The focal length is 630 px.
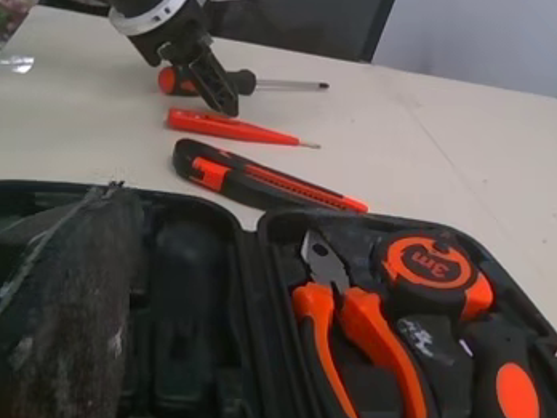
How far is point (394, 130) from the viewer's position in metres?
0.578

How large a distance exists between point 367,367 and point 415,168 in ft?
0.907

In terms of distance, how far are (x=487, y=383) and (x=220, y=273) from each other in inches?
5.08

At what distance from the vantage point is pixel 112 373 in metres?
0.084

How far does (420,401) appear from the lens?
254 millimetres

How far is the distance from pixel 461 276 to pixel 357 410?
0.113 m

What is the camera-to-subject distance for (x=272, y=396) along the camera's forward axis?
240 millimetres

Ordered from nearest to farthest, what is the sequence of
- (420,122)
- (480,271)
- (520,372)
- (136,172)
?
(520,372) → (480,271) → (136,172) → (420,122)

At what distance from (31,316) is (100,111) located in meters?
0.431

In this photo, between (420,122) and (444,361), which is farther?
(420,122)

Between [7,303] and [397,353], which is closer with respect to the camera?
[7,303]

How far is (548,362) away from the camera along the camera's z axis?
28.5 cm

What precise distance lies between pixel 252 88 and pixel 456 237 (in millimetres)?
262

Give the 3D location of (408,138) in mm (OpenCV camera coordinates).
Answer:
(121, -66, 571)

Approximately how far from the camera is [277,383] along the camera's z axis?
0.812 feet

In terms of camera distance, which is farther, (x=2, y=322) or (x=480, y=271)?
(x=480, y=271)

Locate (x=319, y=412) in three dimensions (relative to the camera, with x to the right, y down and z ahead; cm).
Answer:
(1.5, 7.4, 23.8)

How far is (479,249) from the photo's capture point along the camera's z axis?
0.359m

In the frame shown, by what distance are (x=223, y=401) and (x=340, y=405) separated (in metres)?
0.044

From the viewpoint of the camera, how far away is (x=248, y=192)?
40.8 cm

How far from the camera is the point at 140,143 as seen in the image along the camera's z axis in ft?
1.470

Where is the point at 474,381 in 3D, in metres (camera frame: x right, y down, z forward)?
(0.084, 0.074, 0.270)

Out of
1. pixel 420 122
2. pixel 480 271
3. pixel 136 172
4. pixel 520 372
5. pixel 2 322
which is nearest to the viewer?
pixel 2 322
